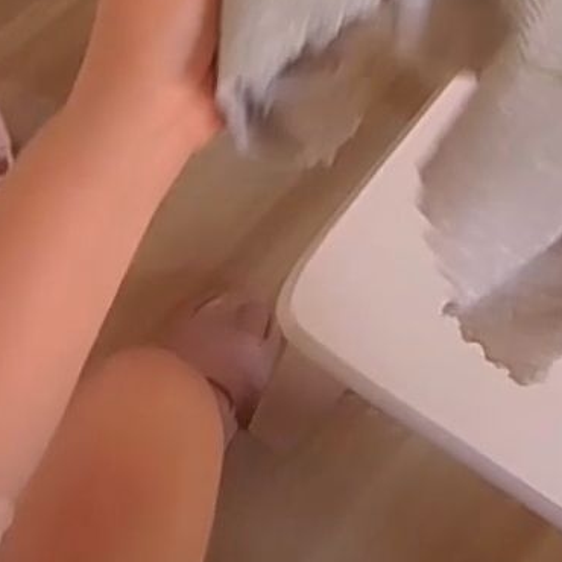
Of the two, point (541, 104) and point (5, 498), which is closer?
point (541, 104)

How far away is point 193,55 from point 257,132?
58mm

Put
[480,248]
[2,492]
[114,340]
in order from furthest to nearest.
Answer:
[114,340] → [2,492] → [480,248]

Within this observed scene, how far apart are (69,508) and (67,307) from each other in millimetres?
158

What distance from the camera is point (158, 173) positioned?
0.307 m

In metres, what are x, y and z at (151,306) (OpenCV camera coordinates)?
(-0.140, 0.027, 0.949)

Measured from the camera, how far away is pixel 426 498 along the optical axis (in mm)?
935

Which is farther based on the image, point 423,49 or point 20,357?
point 20,357

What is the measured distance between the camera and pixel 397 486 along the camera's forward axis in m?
0.940

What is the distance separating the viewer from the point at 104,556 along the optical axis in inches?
16.97

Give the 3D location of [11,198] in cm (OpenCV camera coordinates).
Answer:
(-9.3, -2.8, 29.9)

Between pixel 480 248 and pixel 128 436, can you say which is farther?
pixel 128 436

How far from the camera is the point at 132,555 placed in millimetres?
437

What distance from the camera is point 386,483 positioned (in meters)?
0.941

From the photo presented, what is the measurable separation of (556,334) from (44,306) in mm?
182

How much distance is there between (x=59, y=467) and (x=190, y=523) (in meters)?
0.078

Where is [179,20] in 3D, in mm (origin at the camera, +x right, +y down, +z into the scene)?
(-32, -82, 274)

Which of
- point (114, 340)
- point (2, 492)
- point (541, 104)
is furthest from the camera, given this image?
point (114, 340)

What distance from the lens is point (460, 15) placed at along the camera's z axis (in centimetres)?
27.4

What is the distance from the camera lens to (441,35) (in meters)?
0.276

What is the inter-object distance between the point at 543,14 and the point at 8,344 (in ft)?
0.661

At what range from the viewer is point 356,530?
36.96 inches

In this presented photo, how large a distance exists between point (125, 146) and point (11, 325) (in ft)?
0.245
